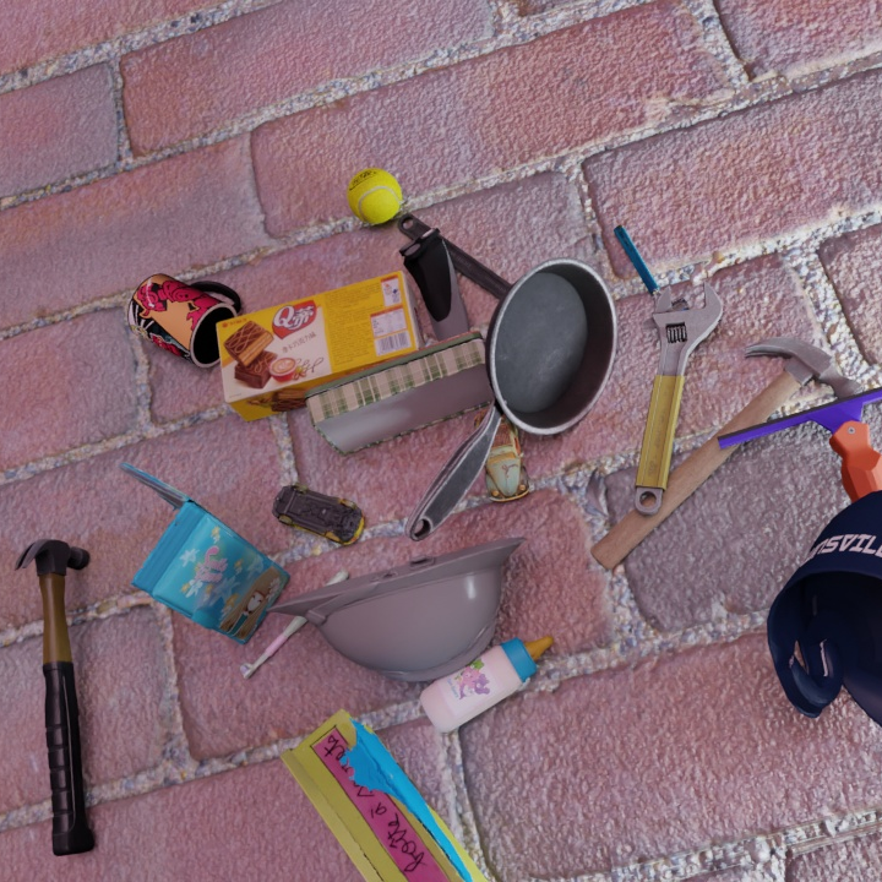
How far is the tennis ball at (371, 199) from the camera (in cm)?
136.2
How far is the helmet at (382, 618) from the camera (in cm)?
112.0
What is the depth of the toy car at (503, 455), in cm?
121.9
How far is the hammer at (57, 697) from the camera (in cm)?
118.6
